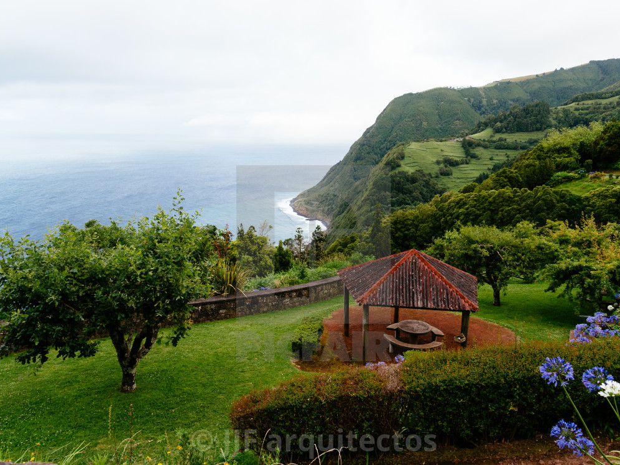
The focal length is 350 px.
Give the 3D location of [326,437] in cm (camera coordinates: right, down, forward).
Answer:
(19, 241, 412)

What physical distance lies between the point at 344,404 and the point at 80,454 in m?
3.63

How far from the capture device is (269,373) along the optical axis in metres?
7.19

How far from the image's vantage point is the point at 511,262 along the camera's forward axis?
11466 mm

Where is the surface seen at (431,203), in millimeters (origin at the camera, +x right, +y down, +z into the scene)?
(14340, -3399, 41205)

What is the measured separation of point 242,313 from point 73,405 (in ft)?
17.8

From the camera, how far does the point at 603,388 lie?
2689mm

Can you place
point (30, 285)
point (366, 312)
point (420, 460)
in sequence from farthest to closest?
point (366, 312)
point (30, 285)
point (420, 460)

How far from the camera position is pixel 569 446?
296cm

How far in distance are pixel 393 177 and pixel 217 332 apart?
53329mm

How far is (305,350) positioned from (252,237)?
49.6ft

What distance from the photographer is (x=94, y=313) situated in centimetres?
526

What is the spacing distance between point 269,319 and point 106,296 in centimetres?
603

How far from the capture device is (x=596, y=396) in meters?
4.01

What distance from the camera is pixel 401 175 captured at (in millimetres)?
62029

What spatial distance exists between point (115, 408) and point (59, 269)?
2.54 m

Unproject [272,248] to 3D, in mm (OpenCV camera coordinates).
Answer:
(-2476, 1090, 23047)

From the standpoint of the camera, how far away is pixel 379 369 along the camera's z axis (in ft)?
15.1

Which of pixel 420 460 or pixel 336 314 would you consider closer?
pixel 420 460

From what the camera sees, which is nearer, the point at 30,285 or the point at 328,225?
the point at 30,285

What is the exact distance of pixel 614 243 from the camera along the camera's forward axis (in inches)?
428

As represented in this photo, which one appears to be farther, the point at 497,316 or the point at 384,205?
the point at 384,205

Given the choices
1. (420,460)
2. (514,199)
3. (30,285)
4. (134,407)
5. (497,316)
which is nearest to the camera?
(420,460)
